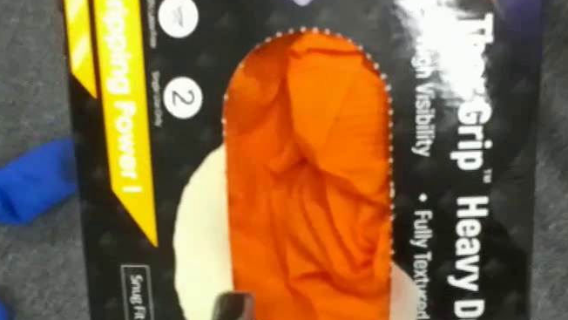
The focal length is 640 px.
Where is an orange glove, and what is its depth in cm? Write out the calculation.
Pixel: (306, 113)
Edge pixels: (228, 208), (390, 205)
Span in the image = sqrt((390 - 228)**2 + (208 - 205)**2) = 162 px
Real span ~ 4.4 cm
Depth = focal length * real span / span in the image = 640 * 4.4 / 162 = 17.4 cm
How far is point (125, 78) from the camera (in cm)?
17.2
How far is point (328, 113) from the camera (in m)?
0.17
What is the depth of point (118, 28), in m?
0.17
